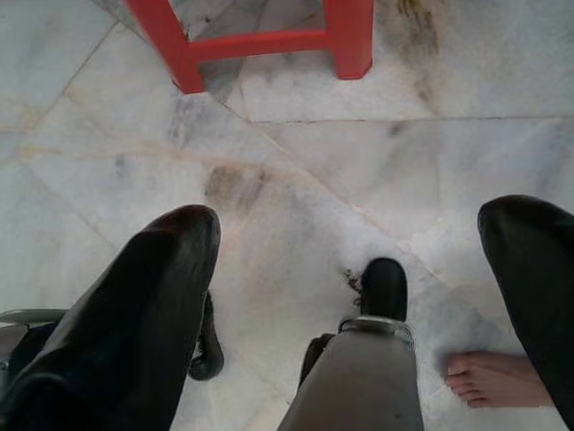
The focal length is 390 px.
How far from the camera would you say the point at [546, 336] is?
7.7 cm, roughly.
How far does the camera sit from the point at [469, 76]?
Maybe 63.5 cm.
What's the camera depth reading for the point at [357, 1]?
The point at [357, 1] sits about 46.2 cm away.
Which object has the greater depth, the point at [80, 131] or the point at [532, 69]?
That would be the point at [80, 131].
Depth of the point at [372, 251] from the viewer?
64.4 cm or so.
